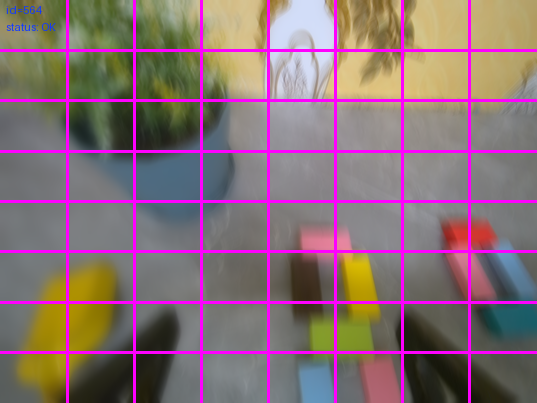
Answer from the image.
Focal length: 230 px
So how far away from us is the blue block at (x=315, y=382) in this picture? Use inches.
About 7.9 inches
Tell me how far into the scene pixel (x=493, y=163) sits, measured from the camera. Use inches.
About 14.4 inches
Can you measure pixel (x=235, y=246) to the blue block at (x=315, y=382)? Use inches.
About 5.8 inches
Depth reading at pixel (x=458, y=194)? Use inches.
About 12.9 inches
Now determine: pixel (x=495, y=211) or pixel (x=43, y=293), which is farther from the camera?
Pixel (x=495, y=211)
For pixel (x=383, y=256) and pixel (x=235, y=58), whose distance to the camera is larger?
Pixel (x=235, y=58)
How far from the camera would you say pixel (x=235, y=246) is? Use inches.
About 10.7 inches
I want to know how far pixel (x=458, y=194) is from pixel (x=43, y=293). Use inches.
About 20.6 inches
